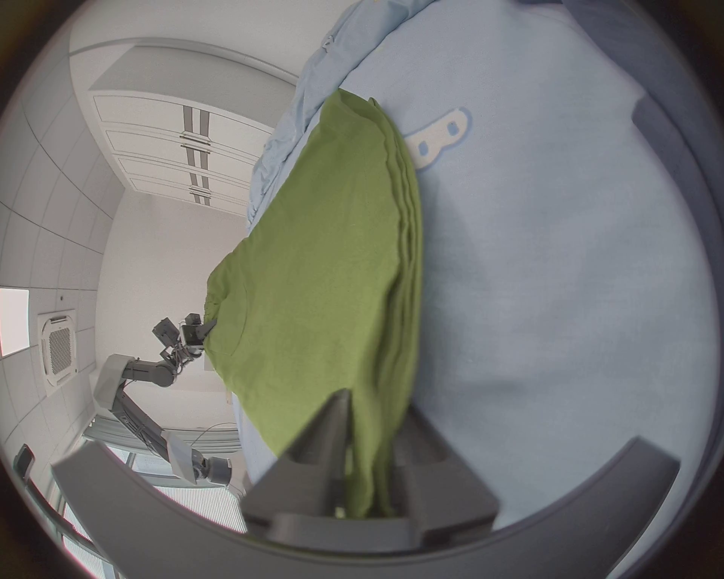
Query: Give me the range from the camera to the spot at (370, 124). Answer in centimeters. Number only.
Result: 11.1
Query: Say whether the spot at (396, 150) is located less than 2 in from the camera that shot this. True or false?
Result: False.
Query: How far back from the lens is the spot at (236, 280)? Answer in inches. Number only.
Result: 11.6
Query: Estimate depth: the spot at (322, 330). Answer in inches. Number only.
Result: 4.7
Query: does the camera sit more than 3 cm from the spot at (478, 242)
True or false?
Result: True.
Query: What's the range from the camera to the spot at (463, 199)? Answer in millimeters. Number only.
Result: 69
